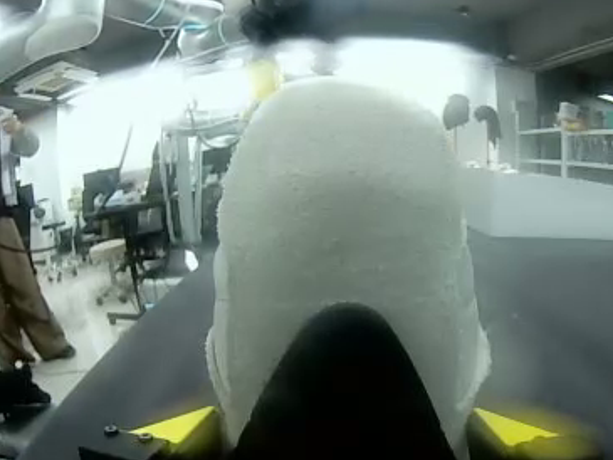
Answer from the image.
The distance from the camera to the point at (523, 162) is 177.7 in.
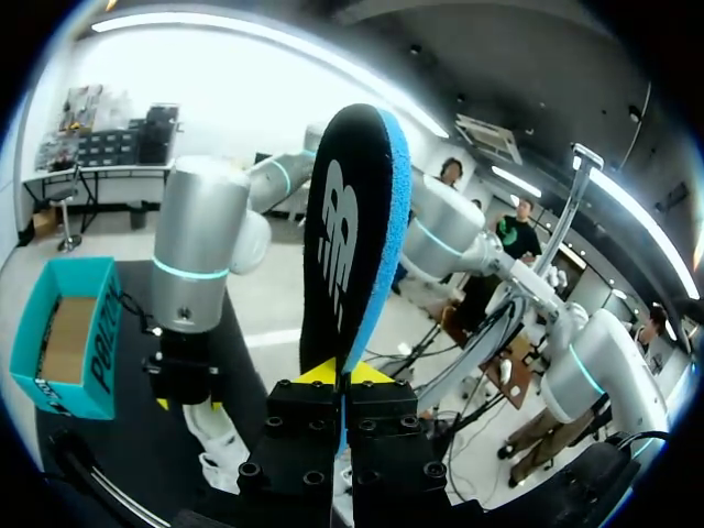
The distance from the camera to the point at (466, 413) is 57.6 in.
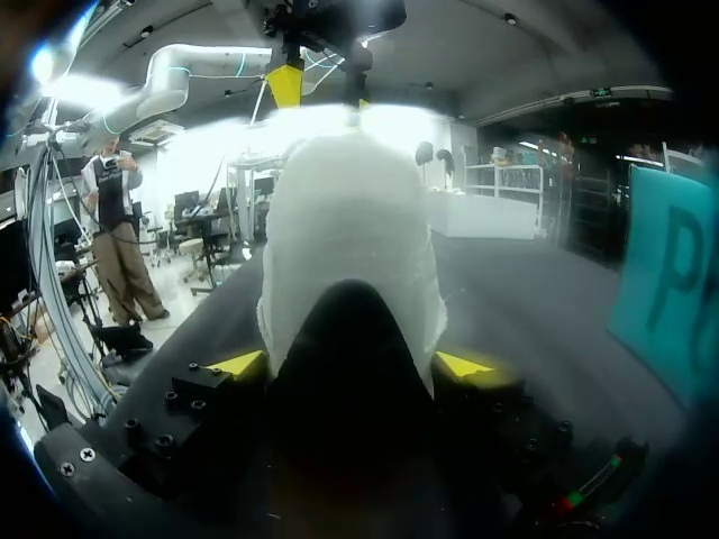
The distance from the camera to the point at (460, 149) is 174.7 in.
